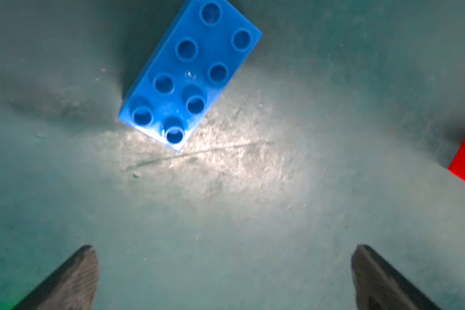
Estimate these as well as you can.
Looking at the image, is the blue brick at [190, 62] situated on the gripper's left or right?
Left.
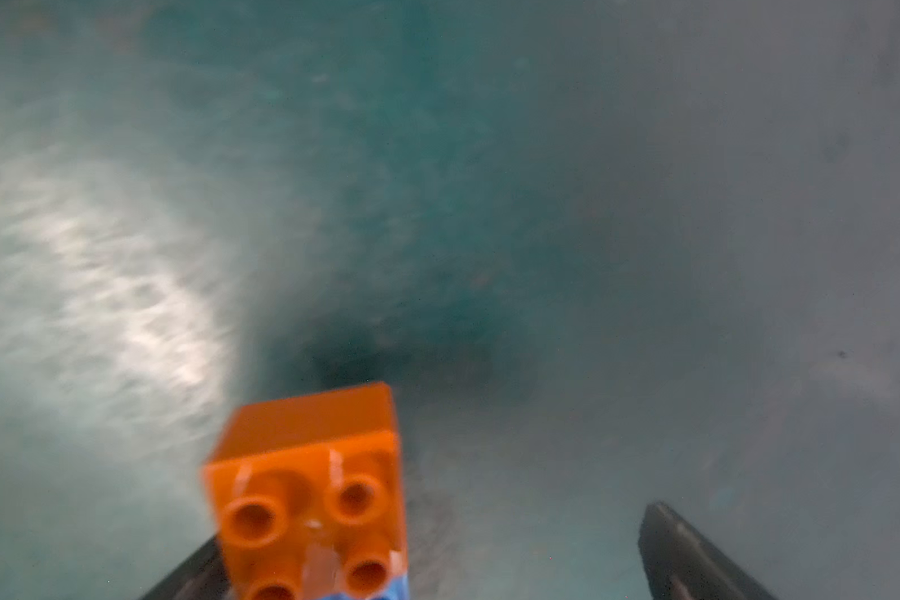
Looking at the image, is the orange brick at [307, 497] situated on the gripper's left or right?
Left.
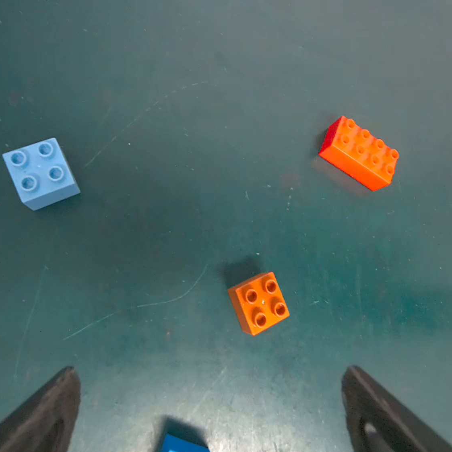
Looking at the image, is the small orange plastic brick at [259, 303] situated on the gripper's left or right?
Right.
